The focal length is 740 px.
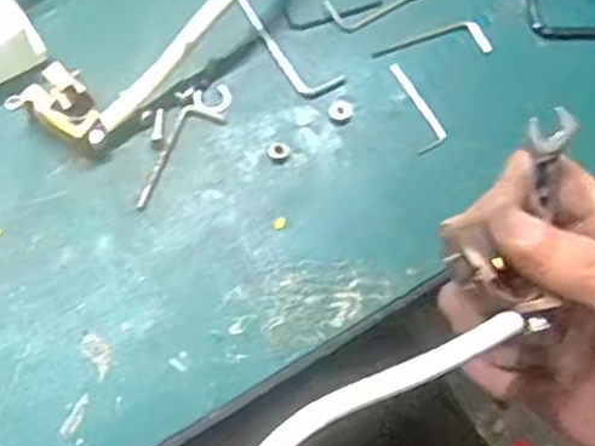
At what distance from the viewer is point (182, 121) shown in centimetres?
34.2

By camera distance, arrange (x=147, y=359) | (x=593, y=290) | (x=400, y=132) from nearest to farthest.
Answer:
(x=593, y=290) < (x=147, y=359) < (x=400, y=132)

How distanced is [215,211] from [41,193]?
7.7 cm

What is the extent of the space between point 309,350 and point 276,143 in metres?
0.096

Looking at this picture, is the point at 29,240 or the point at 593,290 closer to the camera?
the point at 593,290

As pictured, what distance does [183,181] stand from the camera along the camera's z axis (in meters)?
0.330

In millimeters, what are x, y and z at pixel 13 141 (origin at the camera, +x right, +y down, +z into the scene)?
(-129, -38, 327)

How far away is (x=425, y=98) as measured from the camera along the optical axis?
0.365 metres

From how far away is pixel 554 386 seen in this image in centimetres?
30.7

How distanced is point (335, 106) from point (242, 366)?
131mm

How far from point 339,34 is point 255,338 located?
160 millimetres

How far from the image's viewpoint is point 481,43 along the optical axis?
381mm

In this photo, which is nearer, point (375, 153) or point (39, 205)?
point (39, 205)

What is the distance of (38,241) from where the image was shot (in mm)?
309

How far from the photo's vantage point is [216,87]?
13.86 inches

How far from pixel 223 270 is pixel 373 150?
3.58 inches

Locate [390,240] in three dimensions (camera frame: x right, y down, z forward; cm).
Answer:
(3.9, 0.8, 33.4)

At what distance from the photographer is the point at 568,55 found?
0.391 metres

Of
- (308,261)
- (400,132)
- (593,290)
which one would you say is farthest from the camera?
(400,132)

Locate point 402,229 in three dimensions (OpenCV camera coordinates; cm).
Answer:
(4.5, 0.4, 33.7)

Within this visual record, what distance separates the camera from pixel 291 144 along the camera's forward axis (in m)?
0.347

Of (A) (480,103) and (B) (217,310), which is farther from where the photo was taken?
(A) (480,103)

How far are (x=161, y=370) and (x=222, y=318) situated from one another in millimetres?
34
